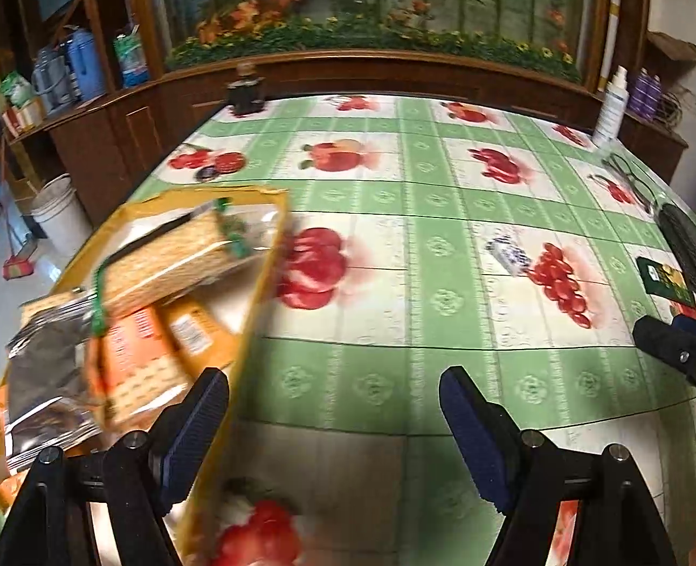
Prompt: What's the z-distance of the cracker pack at (171,257) from the camera? A rough figure will do.
Response: 17 cm

Prompt: What distance separates the point at (165,56) from the camera? A rough figure will do.
Response: 98 cm

Prompt: Which object has the greater depth, the point at (445,340) or the small blue-white candy?
Response: the small blue-white candy

Prompt: Where in the image do you see the yellow tray, and how far from the camera (in centimetres)?
Response: (262,251), 22 cm

Prompt: Looking at this photo, is the dark jar farther from the camera than the point at (386,298)? (yes/no)
Response: yes

Prompt: What's the depth of the point at (355,29) in this frame? A rough figure will do.
Response: 97 cm

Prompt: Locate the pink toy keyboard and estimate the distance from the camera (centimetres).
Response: not in the image

